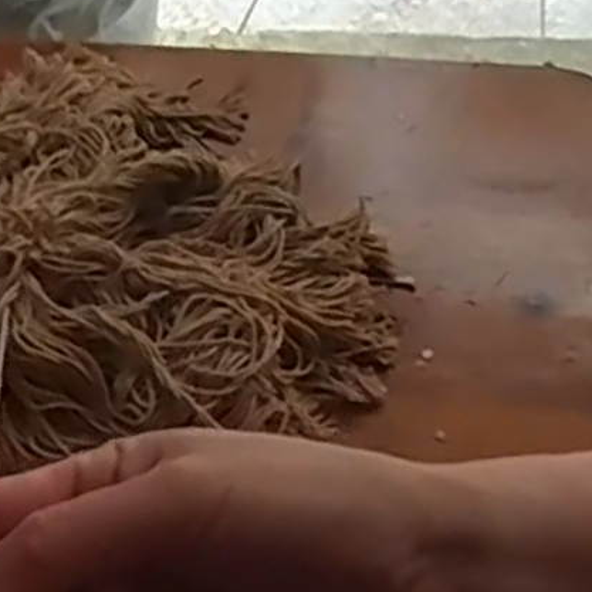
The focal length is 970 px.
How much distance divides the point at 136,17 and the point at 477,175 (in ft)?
2.543

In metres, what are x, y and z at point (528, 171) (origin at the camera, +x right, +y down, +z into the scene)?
(0.130, -0.070, 0.544)

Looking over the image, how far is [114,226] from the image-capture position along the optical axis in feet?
1.622

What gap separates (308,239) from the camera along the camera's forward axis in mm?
504

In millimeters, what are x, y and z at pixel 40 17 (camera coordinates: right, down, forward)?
(-303, -330, 1151)

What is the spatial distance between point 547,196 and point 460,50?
4.013 feet

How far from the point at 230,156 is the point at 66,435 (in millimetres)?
218

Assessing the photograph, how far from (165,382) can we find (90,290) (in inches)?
2.46

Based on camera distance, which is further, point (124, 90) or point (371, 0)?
point (371, 0)

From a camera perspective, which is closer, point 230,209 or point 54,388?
point 54,388

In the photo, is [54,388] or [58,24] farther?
[58,24]

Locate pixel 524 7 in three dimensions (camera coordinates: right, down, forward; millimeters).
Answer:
(438, -553, 1856)

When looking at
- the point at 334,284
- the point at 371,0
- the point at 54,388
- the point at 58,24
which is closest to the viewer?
the point at 54,388

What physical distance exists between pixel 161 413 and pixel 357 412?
0.099m

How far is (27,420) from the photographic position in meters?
0.419

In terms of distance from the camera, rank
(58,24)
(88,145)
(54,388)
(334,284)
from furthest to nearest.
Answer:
1. (58,24)
2. (88,145)
3. (334,284)
4. (54,388)

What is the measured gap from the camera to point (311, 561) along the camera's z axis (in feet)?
0.731

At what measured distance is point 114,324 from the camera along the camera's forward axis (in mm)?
417

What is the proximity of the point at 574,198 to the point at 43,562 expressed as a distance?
0.395 m

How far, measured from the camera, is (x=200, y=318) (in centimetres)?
42.9

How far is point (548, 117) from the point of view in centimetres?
56.3

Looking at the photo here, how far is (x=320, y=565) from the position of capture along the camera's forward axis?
223 millimetres

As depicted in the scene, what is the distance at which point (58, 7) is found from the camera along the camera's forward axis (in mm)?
1151
